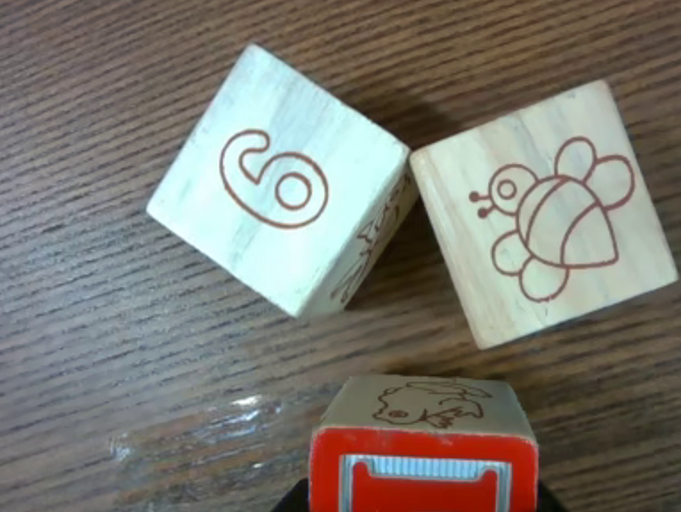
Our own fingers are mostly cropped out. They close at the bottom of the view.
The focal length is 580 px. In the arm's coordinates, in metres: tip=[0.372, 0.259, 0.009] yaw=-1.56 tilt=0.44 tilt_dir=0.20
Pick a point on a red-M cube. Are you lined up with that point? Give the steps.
Red-M cube: pixel (426, 486)
Going straight down, the gripper lands at: (420, 508)
Gap right in the image ≈ 0.003 m
Gap up in the image ≈ 0.009 m
Image right, in the arm's axes = (cos(yaw), sin(yaw)) = (cos(-1.56), sin(-1.56)) = (0.011, -1.000)
Image up, in the arm's axes = (-sin(yaw), cos(yaw)) = (1.000, 0.011)
Move = gap right × image right + gap up × image up = 0.003 × (0.011, -1.000) + 0.009 × (1.000, 0.011) = (0.009, -0.003) m
Target = tip + move = (0.372, 0.259) + (0.009, -0.003) = (0.381, 0.256) m
Distance to move = √(0.009² + (-0.003)²) = 0.009 m
Lined up (within 0.02 m)? 0.009 < 0.02, so yes
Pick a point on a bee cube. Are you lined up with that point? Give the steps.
Bee cube: pixel (544, 213)
Going straight down, the gripper lands at: (420, 508)
Gap right in the image ≈ 0.018 m
Gap up in the image ≈ 0.046 m
Image right, in the arm's axes = (cos(yaw), sin(yaw)) = (cos(-1.56), sin(-1.56)) = (0.011, -1.000)
Image up, in the arm's axes = (-sin(yaw), cos(yaw)) = (1.000, 0.011)
Move = gap right × image right + gap up × image up = 0.018 × (0.011, -1.000) + 0.046 × (1.000, 0.011) = (0.046, -0.017) m
Target = tip + move = (0.372, 0.259) + (0.046, -0.017) = (0.418, 0.242) m
Distance to move = √(0.046² + (-0.017)²) = 0.049 m
Lined up (within 0.02 m)? 0.049 ≥ 0.02, so no
